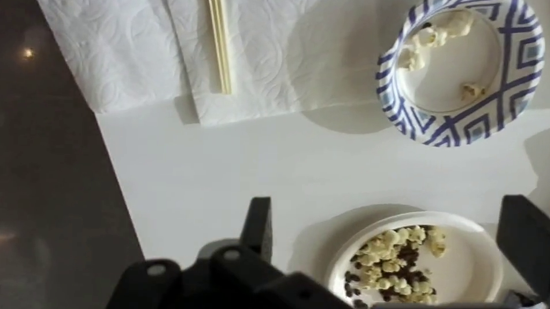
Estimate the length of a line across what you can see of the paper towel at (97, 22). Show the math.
Actual span: about 10.6 cm
Edges: (55, 35), (165, 3)
Span in pixels = sqrt((165 - 55)^2 + (35 - 3)^2) = 115 px
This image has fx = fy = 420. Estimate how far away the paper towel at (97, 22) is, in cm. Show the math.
Distance from the camera = focal length * actual span / span in pixels = 420 * 10.6 / 115 = 38.7 cm
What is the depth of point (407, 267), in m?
0.527
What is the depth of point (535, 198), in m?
0.495
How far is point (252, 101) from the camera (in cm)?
41.9
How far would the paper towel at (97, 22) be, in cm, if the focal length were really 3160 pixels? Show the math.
Distance from the camera = focal length * actual span / span in pixels = 3160 * 10.6 / 115 = 291.3 cm
